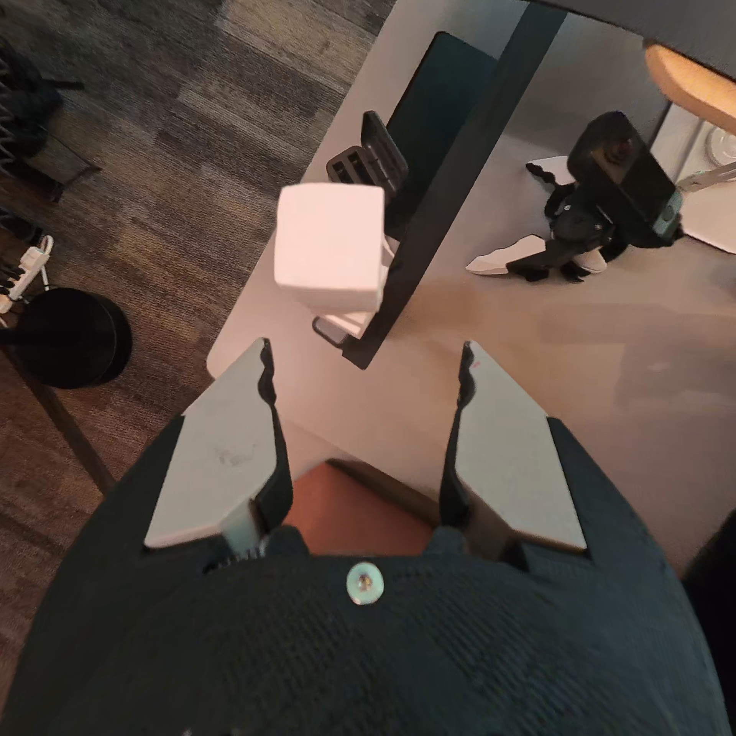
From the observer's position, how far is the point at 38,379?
1.140 metres

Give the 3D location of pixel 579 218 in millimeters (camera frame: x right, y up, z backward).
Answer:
(207, 146, -303)

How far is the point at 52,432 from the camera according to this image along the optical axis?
1.214 meters

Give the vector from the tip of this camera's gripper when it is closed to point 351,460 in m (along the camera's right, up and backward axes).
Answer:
(-0.024, -0.148, -0.291)

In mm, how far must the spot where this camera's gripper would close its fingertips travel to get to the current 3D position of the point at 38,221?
1727

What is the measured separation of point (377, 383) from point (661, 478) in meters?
0.382

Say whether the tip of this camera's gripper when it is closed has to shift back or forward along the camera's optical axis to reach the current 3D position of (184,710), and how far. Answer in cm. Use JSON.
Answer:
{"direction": "back", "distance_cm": 11.4}

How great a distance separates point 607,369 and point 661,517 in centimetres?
20.3

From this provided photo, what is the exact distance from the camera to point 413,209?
1.292 ft

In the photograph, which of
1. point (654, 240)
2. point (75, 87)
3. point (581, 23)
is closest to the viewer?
point (654, 240)

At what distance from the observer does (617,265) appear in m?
0.390

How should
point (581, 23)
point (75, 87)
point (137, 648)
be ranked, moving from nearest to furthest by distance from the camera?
point (137, 648) → point (581, 23) → point (75, 87)

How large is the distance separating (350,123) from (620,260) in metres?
0.382

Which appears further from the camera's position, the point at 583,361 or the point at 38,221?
the point at 38,221

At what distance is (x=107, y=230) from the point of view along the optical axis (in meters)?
1.186

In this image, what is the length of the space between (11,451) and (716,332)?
206.0cm

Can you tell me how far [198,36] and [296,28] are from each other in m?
0.371

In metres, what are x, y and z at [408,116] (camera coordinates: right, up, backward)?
(0.051, 0.318, -0.391)

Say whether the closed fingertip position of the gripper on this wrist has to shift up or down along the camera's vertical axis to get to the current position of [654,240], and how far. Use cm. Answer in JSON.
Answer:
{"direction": "up", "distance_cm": 9.8}

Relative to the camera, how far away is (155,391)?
1.200 metres

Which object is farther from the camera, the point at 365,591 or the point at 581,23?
the point at 581,23

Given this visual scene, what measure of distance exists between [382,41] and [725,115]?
376 millimetres

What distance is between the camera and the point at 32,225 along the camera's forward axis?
1.158 meters

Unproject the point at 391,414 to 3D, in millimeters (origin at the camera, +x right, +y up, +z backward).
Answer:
(30, -61, -402)

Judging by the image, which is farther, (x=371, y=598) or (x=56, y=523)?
(x=56, y=523)

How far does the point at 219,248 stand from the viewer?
1.181 m

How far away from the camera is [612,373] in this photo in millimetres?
393
